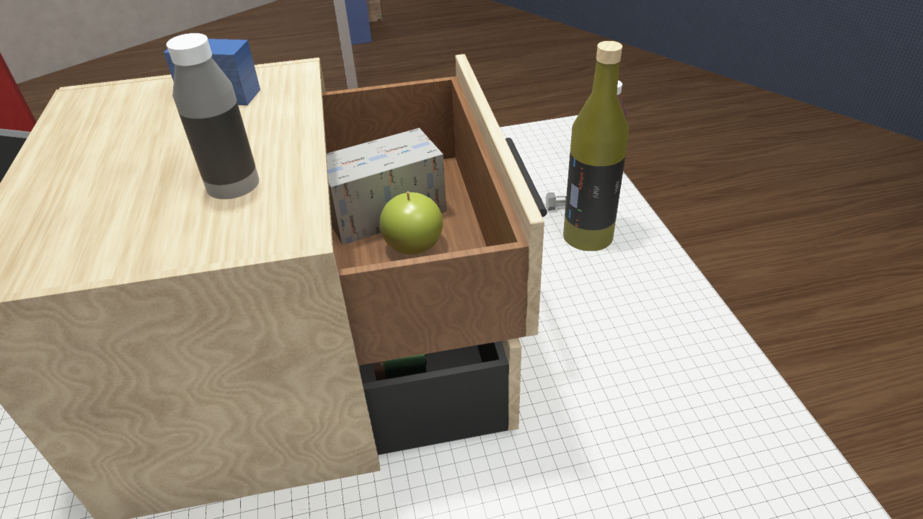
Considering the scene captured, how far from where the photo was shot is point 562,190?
110.0cm

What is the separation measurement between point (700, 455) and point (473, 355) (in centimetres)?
28.4

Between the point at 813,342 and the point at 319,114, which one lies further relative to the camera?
the point at 813,342

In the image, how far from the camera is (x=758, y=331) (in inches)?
79.00

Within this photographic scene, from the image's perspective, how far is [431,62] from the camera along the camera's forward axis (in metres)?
3.53

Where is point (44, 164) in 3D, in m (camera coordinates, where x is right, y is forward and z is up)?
(-0.398, 0.627, 0.090)

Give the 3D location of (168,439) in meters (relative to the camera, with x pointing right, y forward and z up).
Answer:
(-0.275, 0.617, -0.169)

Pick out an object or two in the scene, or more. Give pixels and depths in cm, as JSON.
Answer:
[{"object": "battery", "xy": [400, 367], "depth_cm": 77.9}, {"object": "bottle", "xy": [211, 119], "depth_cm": 52.3}]

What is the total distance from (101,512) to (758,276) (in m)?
2.05

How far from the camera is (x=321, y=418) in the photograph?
0.64 meters

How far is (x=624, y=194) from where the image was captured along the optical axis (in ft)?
3.56

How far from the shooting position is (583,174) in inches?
35.42

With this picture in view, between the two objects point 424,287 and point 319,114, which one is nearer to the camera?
point 424,287

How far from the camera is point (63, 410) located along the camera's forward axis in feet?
1.86

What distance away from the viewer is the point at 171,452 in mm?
630

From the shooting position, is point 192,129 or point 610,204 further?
point 610,204

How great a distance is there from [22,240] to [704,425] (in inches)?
27.51

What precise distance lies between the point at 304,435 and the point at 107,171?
312mm
